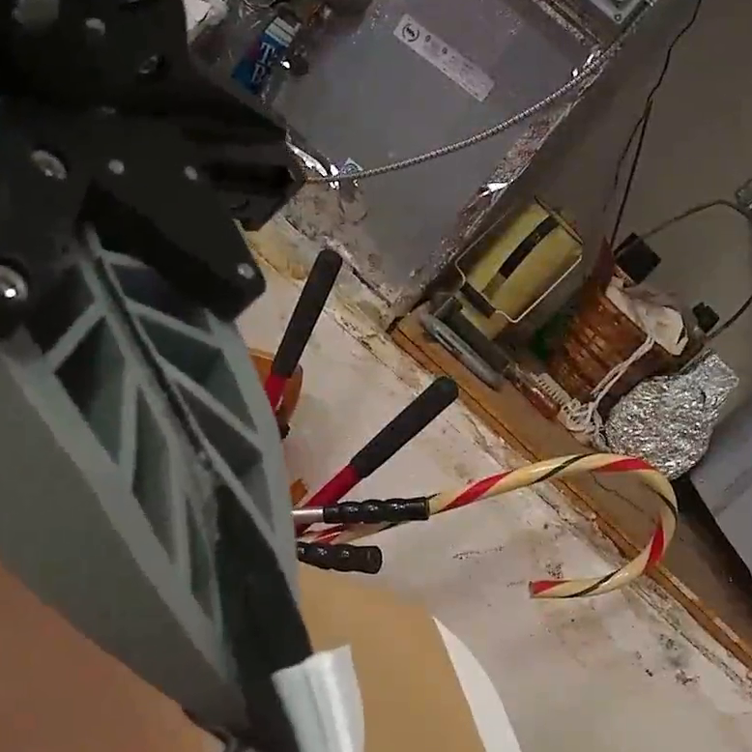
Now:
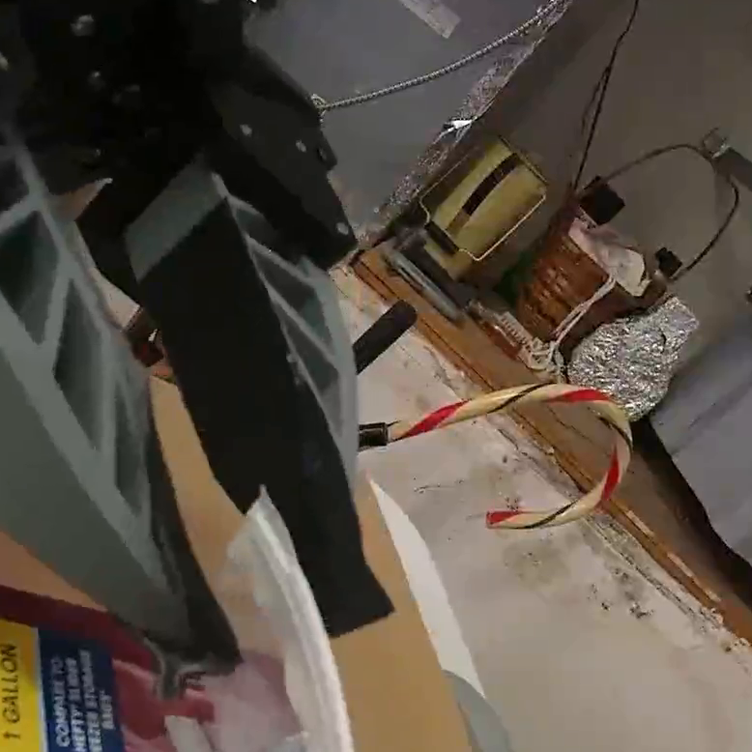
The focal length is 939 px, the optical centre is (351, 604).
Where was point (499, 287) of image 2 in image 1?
[534, 346]
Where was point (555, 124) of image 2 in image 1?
[589, 182]
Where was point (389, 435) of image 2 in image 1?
[430, 508]
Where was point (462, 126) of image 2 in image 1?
[498, 189]
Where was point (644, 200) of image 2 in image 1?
[680, 256]
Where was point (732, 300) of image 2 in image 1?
out of view
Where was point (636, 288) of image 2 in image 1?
[675, 346]
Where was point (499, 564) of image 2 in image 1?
[540, 630]
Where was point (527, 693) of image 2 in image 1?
out of view
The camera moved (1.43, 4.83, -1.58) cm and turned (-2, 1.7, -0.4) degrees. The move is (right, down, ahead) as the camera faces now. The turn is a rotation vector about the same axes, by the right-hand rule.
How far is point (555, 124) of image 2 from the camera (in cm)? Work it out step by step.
Same point in image 1: (589, 182)
Lens distortion: too large to triangulate
Estimated depth ≈ 155.6 cm
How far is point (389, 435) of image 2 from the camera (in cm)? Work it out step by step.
Same point in image 1: (430, 508)
Lens distortion: small
Corrected for the turn = (430, 508) rotated by (2, -1.7, 0.4) degrees = (403, 475)
Disparity in y = 475 - 435 = 40 px
Pixels from centre = 475 - 604 = -129 px
Depth = (focal length * move down - pixels from centre * move ahead) / disparity = (939 * 4.83 - (-129) * (-1.58)) / 40 = (4535.37 - 203.82) / 40 = 4331.55 / 40 = 108.3 cm
